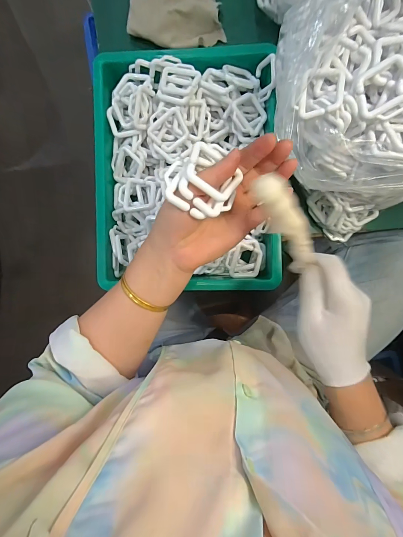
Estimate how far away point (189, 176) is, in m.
0.245
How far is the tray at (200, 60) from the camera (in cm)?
42.3
